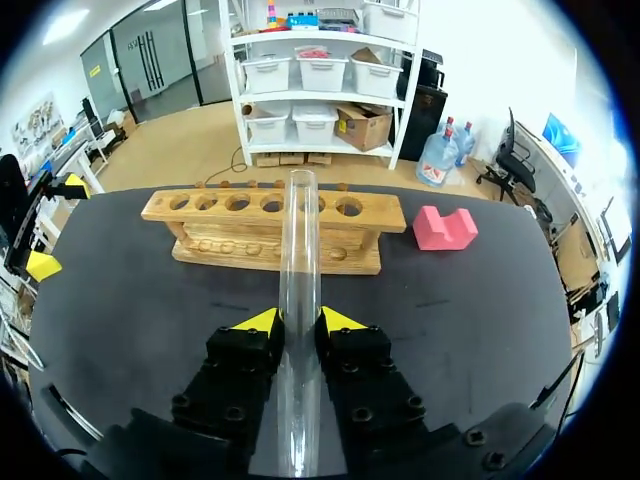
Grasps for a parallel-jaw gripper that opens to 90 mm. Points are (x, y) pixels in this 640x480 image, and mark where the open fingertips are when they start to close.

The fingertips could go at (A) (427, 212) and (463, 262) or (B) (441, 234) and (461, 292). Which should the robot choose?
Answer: A

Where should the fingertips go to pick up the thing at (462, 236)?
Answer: [[416, 210], [445, 260]]

